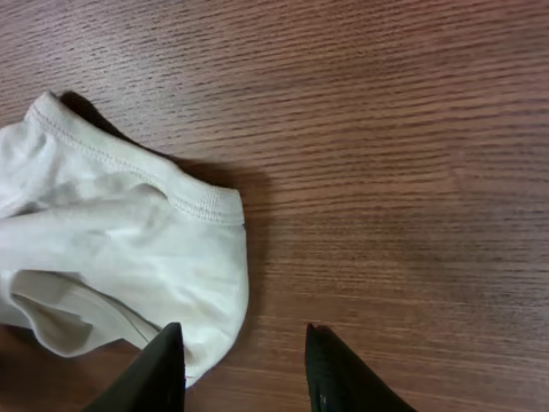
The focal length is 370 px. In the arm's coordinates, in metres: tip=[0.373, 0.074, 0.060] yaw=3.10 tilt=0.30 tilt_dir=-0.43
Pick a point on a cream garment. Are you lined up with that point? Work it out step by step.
Cream garment: at (86, 240)
Spot straight below the gripper: (300, 237)
Error right in the image ~ -0.108 m
Error up in the image ~ -0.012 m
Image right, in the arm's axes = (cos(yaw), sin(yaw)) = (cos(3.10), sin(3.10)) = (-0.999, 0.042)
Image up, in the arm's axes = (-sin(yaw), cos(yaw)) = (-0.042, -0.999)
Move = error right * image right + error up * image up = -0.108 * (-0.999, 0.042) + (-0.012) * (-0.042, -0.999) = (0.108, 0.007) m
New position = tip + move = (0.373, 0.074) + (0.108, 0.007) = (0.481, 0.081) m
Length of the move = sqrt(0.108**2 + 0.007**2) = 0.108 m
Lined up (within 0.02 m)? 0.108 >= 0.02, so no
